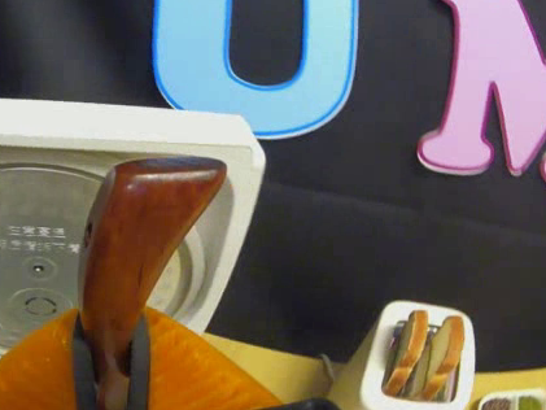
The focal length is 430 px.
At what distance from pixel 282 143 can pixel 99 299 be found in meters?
0.49

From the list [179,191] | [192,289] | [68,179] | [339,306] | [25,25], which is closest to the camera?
[179,191]

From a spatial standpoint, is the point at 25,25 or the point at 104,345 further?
the point at 25,25

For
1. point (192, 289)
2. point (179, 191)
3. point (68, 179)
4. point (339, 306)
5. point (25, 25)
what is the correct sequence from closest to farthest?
1. point (179, 191)
2. point (68, 179)
3. point (192, 289)
4. point (25, 25)
5. point (339, 306)

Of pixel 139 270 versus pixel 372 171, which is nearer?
pixel 139 270

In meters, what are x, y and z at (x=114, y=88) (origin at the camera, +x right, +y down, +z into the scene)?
(-0.223, -0.188, 0.543)

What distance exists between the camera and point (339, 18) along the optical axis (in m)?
0.50

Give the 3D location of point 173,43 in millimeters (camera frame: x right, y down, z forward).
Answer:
(-128, -249, 518)

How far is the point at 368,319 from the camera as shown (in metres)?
0.66

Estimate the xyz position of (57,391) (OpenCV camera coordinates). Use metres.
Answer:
(-0.044, 0.054, 0.082)

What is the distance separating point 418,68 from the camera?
519 mm

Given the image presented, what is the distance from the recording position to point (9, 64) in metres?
0.50

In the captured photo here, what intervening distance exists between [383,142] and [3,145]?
0.49 metres

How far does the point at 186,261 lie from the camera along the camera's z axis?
0.753 ft

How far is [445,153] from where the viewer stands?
55.6 centimetres

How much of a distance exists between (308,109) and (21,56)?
1.423 ft

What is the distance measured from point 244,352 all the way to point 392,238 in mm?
279

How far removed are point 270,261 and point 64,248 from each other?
1.467 ft

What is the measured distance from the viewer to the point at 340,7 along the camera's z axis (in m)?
0.49

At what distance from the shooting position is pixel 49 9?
480 mm

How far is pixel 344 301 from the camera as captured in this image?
651mm

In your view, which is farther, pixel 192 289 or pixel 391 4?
pixel 391 4

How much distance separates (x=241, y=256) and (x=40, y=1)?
53.6 centimetres
